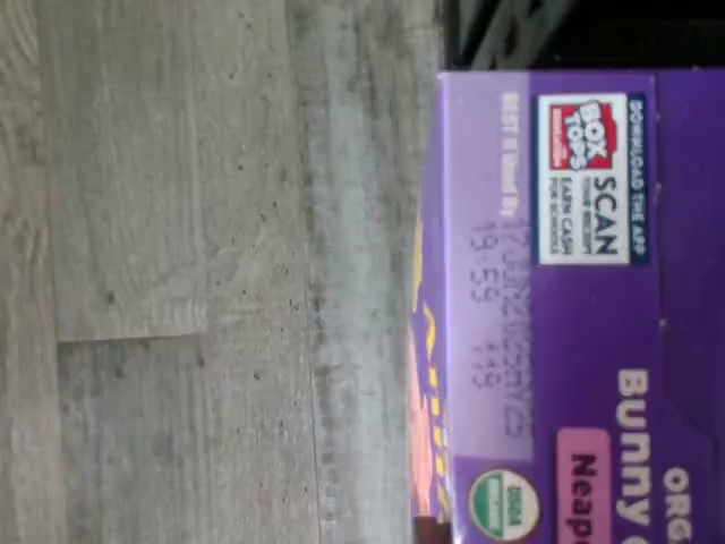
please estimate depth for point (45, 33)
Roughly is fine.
approximately 39 cm
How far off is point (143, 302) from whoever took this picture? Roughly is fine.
approximately 39 cm
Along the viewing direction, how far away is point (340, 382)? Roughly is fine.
approximately 39 cm
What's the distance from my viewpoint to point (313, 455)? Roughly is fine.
approximately 39 cm
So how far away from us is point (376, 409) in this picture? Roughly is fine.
approximately 39 cm
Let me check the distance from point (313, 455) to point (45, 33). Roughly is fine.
approximately 28 cm
